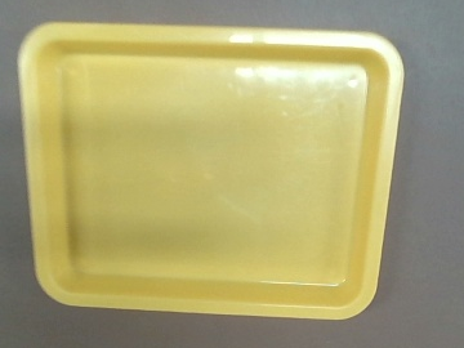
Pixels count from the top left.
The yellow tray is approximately 13.0in in width.
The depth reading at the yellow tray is 18.8in.
